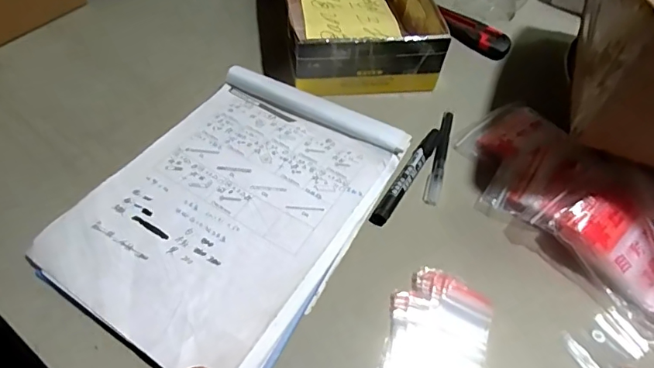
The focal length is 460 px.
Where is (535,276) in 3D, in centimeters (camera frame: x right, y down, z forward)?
(17.6, 7.9, 42.6)

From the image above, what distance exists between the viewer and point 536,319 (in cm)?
40.0

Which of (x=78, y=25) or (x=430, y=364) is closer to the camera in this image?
(x=430, y=364)

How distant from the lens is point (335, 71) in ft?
1.717

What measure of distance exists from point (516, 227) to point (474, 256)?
2.13 inches

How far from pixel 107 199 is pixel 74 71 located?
0.772 ft

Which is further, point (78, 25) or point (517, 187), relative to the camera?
point (78, 25)

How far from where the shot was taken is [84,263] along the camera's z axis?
37.7cm

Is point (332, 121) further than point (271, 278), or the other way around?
point (332, 121)

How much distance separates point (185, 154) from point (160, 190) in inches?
1.93

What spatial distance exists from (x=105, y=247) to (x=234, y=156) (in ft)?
0.496

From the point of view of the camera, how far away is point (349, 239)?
42.5 centimetres

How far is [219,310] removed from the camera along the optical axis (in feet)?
1.193

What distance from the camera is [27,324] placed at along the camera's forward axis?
1.138ft

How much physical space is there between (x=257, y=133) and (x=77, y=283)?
0.737 feet

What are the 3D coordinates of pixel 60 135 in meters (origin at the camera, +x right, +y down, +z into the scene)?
(-0.299, -0.054, 0.488)

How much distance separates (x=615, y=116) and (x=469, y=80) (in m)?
0.204

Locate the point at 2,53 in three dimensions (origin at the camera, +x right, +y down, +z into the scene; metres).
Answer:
(-0.407, -0.164, 0.536)

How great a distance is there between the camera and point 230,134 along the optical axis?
48.3 centimetres

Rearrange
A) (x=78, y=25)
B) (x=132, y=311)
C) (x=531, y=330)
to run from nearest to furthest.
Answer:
1. (x=132, y=311)
2. (x=531, y=330)
3. (x=78, y=25)

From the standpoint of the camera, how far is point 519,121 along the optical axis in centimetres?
52.3

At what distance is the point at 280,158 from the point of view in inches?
18.56

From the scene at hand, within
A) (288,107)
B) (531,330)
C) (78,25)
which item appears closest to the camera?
(531,330)
